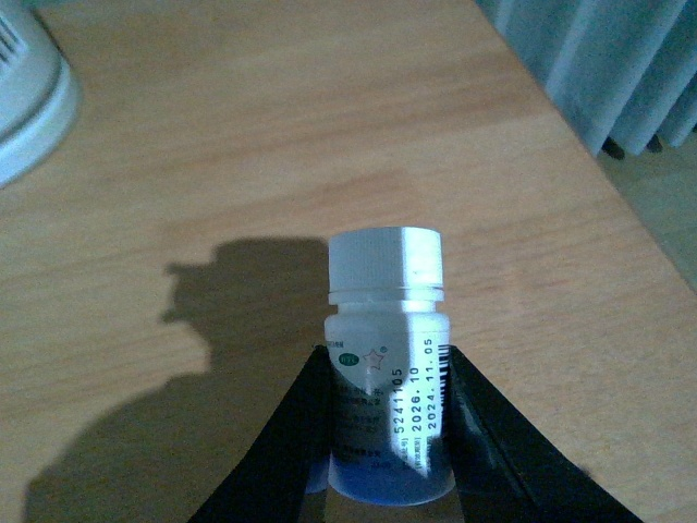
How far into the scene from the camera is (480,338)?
0.511ft

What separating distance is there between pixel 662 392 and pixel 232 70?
0.834 ft

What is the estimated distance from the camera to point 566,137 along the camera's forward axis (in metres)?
0.208

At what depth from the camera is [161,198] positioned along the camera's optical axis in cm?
19.9

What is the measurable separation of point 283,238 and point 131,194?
0.079 meters

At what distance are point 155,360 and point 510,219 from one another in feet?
0.497

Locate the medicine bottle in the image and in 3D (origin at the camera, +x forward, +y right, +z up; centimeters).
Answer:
(387,326), at (8.6, 0.8, -1.2)

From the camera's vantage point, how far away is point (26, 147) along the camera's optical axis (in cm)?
21.2

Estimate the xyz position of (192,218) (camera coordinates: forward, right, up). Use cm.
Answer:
(19.2, -6.9, 2.1)

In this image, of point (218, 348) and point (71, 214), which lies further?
point (71, 214)

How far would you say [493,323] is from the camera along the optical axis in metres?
0.159

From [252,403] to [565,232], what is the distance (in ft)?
0.461

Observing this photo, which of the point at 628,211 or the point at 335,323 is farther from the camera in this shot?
the point at 628,211

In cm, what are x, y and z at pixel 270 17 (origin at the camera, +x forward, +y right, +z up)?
(27.6, -5.0, 16.0)

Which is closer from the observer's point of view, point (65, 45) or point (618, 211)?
point (618, 211)

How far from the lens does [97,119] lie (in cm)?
23.2

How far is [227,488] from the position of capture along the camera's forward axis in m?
0.060

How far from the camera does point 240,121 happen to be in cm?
22.4

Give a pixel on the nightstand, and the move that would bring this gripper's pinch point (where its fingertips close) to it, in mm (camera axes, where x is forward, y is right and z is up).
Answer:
[273,142], offset (115, -45, 84)
